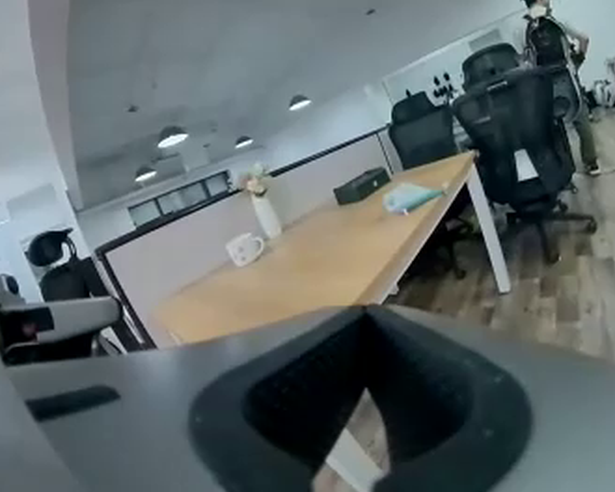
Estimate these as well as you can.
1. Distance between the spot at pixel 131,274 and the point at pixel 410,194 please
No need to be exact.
37 inches.
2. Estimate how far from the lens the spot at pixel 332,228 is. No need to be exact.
38 inches.
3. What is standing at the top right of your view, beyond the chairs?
A person wearing a backpack.
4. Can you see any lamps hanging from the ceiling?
Yes, several.
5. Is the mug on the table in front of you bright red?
No, the mug is white.
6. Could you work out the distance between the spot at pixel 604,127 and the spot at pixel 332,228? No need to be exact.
148 inches.
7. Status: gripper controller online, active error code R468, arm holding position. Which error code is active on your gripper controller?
The active error code is R468.
